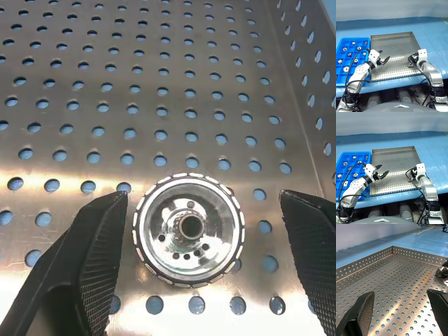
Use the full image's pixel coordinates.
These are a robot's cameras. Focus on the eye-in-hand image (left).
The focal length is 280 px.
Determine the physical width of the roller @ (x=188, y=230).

Approx. 4 cm

